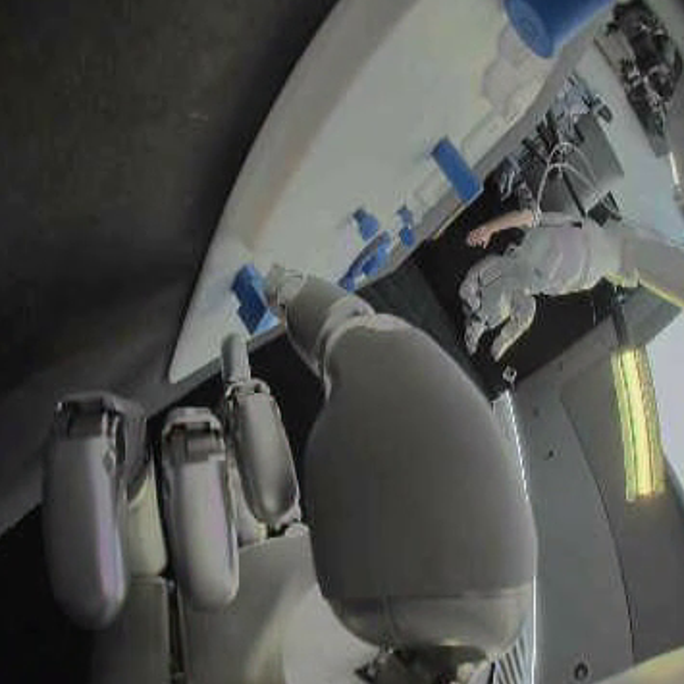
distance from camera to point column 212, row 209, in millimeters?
Its depth is about 90 mm.
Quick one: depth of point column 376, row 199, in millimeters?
Looks like 159 mm.
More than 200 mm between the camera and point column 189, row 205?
Nope
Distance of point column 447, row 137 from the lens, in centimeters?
Approximately 15.3 cm.
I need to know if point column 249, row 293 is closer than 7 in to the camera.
Yep
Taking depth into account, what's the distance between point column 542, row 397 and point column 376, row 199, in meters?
Looks like 2.783 m.
